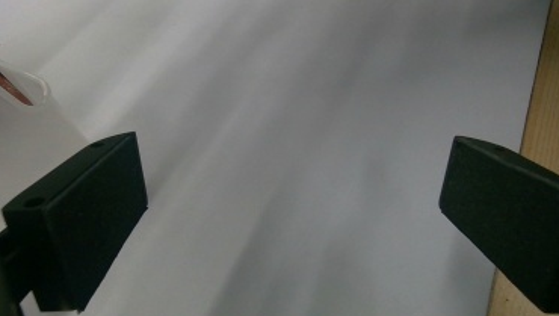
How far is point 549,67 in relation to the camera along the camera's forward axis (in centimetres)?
16.9

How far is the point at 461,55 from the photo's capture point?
182mm

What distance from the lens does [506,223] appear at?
0.077 metres

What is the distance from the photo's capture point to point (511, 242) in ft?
0.249

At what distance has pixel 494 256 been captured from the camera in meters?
0.081

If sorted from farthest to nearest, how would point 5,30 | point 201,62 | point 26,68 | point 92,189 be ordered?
point 5,30
point 26,68
point 201,62
point 92,189

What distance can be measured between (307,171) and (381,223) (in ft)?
0.133

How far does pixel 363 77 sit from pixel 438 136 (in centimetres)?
5.3

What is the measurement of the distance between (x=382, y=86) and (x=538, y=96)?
0.237 feet

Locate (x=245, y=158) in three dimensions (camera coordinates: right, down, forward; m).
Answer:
(-0.017, 0.000, 0.166)

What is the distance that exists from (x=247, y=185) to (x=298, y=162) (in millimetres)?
27

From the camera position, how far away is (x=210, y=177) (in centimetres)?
16.3

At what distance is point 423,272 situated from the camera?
0.405ft

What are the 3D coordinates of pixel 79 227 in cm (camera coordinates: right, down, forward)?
(-4.1, 1.4, 6.6)

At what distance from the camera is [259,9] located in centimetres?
23.6

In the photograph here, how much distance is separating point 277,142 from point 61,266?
0.118 m

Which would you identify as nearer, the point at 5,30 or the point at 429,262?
the point at 429,262

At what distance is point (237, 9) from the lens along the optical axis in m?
0.240

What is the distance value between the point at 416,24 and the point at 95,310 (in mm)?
226

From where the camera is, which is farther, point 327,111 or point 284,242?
point 327,111

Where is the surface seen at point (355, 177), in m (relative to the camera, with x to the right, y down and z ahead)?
(0.035, 0.009, 0.150)

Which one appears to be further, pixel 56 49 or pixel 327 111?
pixel 56 49

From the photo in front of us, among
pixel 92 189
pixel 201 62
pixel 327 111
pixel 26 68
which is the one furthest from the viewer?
pixel 26 68
